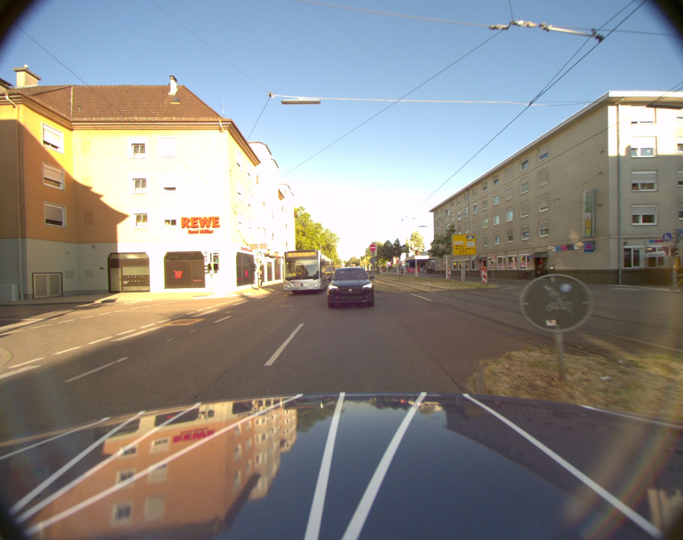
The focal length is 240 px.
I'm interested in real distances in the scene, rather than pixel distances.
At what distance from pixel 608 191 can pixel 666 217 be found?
5.18 meters

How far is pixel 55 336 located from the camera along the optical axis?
7.00 metres

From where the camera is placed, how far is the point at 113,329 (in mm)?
7726

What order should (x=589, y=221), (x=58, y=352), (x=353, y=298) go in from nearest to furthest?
(x=58, y=352)
(x=353, y=298)
(x=589, y=221)

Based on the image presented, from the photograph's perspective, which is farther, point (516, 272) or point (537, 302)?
point (516, 272)

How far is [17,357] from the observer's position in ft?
17.4

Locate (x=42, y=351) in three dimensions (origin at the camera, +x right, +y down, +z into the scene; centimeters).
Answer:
(-702, 184, 560)

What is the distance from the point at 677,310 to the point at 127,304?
24778 mm

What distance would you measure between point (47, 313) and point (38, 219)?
34.6 ft

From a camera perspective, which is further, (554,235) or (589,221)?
(554,235)

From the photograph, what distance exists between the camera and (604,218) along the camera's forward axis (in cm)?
1961

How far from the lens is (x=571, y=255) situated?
73.7 feet

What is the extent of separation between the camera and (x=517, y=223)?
95.6ft

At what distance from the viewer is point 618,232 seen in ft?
63.3

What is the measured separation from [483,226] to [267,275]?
31883 millimetres

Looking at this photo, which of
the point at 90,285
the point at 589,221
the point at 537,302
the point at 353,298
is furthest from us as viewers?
the point at 589,221

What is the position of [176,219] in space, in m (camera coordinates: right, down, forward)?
(-13.07, -4.15, 18.87)

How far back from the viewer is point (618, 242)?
1928cm

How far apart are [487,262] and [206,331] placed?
124 feet

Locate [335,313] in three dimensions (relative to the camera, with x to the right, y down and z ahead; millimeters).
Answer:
(-292, 1546, 9220)

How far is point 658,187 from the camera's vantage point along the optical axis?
1934 cm

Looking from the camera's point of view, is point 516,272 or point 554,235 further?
point 516,272

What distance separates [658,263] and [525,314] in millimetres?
29531
